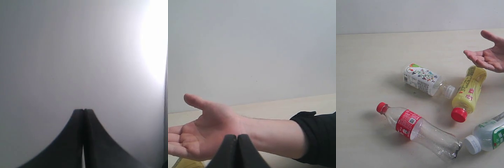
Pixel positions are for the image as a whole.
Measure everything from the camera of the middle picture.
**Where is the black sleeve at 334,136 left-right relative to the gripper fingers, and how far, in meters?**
Right: 0.146 m

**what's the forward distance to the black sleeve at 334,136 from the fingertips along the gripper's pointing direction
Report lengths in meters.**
Approximately 0.161 m

